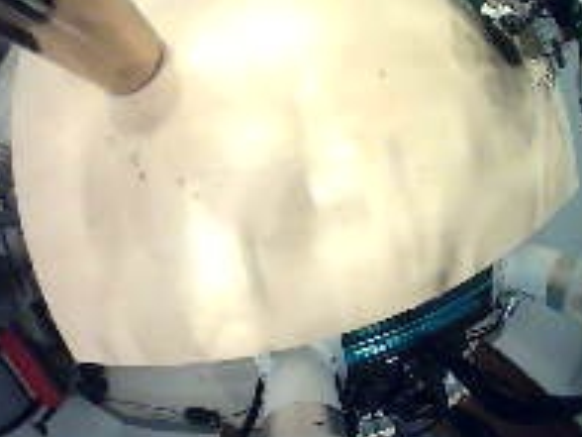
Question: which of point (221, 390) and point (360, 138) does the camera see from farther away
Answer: Point (221, 390)

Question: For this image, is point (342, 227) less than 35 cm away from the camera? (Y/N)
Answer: Y

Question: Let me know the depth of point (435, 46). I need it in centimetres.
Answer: 24.2 cm

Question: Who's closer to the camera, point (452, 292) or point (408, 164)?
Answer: Point (408, 164)

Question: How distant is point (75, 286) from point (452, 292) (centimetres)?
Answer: 63.7 cm

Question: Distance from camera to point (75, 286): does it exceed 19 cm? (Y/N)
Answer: Y

